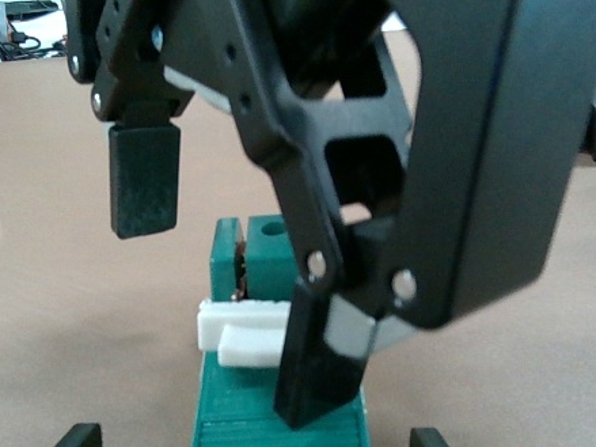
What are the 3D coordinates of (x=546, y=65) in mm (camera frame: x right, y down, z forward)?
(35, -22, 75)

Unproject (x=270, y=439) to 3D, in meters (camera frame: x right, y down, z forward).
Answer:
(-0.006, 0.051, 0.120)

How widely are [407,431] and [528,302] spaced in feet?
0.275

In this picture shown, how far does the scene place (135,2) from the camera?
5.09 inches

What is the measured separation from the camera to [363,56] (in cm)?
12.4

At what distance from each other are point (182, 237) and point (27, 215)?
101 mm

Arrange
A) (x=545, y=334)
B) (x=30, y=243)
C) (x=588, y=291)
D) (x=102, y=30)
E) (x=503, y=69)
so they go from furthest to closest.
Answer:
1. (x=30, y=243)
2. (x=588, y=291)
3. (x=545, y=334)
4. (x=102, y=30)
5. (x=503, y=69)

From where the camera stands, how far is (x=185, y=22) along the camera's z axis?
12.7 cm

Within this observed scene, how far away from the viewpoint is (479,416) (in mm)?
162

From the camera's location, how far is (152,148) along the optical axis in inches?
6.65

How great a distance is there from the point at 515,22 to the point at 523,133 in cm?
1.7

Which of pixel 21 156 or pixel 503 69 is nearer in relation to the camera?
pixel 503 69

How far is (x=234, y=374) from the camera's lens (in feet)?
0.451

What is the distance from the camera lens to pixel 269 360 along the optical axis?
130mm

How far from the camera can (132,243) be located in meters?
0.264

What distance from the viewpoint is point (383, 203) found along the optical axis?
12.5 cm

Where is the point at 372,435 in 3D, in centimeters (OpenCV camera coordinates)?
(2.3, 6.5, 15.8)

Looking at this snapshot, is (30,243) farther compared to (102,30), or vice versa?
(30,243)

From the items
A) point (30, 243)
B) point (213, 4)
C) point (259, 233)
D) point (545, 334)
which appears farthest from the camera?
point (30, 243)

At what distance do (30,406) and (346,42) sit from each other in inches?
6.15

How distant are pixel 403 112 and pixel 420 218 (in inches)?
1.99

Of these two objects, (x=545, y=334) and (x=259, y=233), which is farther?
(x=545, y=334)

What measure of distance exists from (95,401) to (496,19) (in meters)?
0.167
